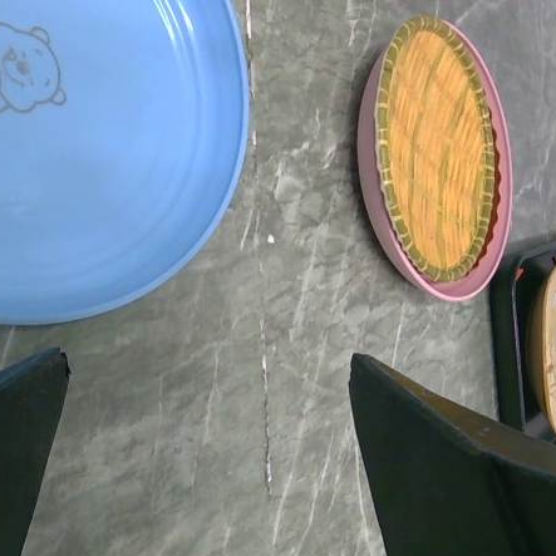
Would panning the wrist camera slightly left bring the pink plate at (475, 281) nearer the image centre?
no
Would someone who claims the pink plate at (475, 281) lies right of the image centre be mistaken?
no
